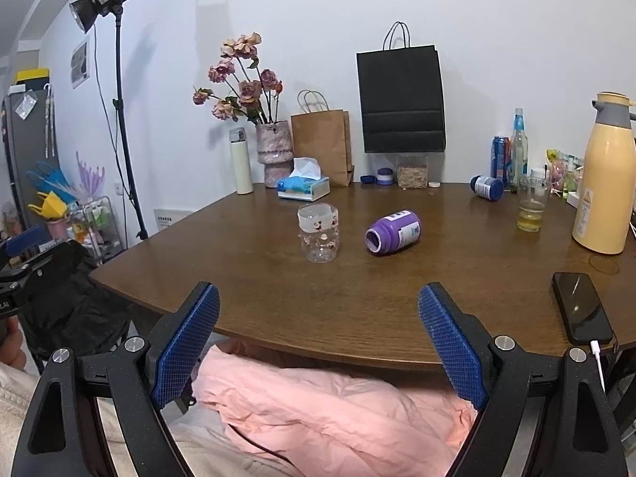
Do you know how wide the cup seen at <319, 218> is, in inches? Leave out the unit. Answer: 2.6
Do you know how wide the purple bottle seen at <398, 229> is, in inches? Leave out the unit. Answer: 2.4
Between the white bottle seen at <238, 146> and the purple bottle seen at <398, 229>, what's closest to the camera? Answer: purple bottle
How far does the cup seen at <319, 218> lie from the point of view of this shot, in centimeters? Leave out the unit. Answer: 46.5
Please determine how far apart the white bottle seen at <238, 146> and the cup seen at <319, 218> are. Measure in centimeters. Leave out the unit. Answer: 60.9
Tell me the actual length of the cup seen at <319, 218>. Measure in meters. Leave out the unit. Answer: 0.105
